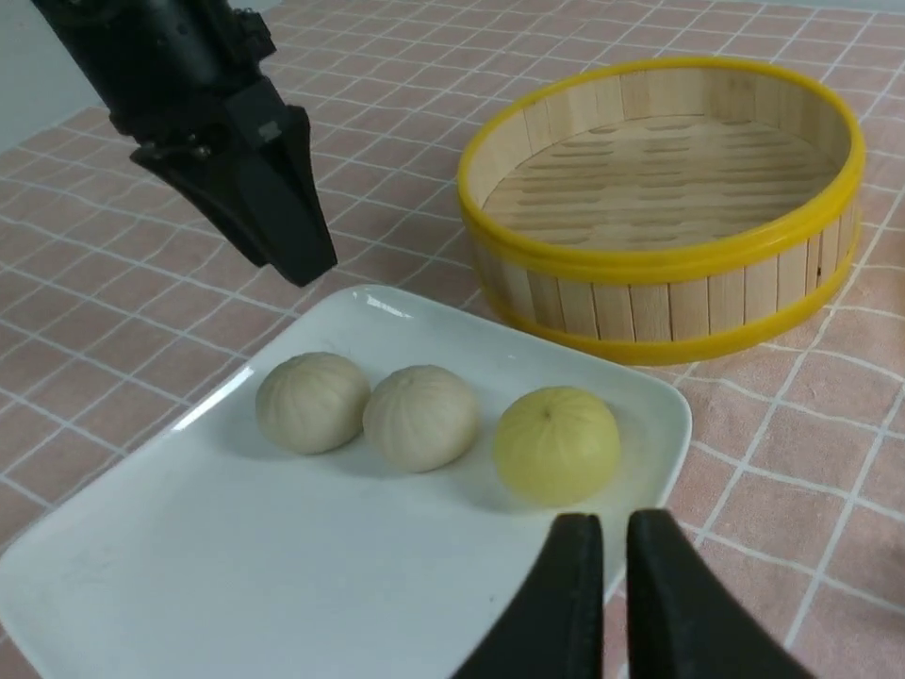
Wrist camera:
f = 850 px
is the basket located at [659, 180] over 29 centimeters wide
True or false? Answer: false
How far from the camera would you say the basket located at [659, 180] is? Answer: Estimated at 52.9 centimeters.
